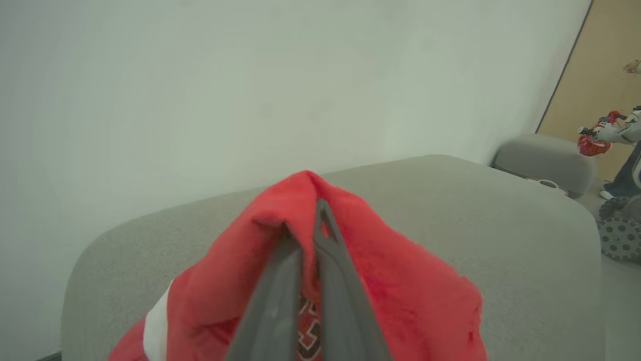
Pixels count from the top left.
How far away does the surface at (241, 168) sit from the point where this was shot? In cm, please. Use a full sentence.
Along the camera's viewing axis, the surface at (241, 168) is 48.3 centimeters out.
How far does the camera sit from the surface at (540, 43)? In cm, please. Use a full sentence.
The camera sees the surface at (540, 43) at a depth of 94.7 centimeters.
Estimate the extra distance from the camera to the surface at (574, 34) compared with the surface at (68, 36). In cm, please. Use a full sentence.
Behind the surface at (68, 36), at a greater camera distance, sits the surface at (574, 34), by 87.2 centimeters.
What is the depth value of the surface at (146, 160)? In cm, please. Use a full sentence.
The depth of the surface at (146, 160) is 38.0 centimeters.
